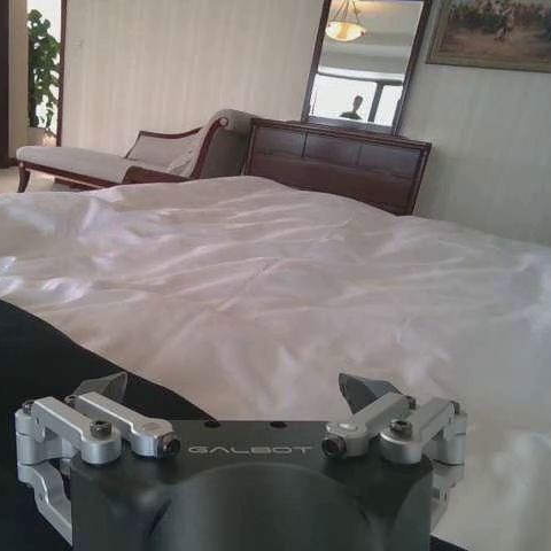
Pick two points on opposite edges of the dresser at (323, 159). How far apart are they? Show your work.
Actual size ≈ 110.9 cm
Endpoints: (250, 144), (420, 180)
Size in pixels = sqrt((420 - 250)^2 + (180 - 144)^2) = 174 px
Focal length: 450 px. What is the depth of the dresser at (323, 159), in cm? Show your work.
Distance = focal length * actual size / size in pixels = 450 * 110.9 / 174 = 286.8 cm
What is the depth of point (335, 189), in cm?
292.0
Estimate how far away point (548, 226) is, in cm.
288.6
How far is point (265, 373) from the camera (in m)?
0.37
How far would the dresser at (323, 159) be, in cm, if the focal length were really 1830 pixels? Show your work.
Distance = focal length * actual size / size in pixels = 1830 * 110.9 / 174 = 1166.4 cm
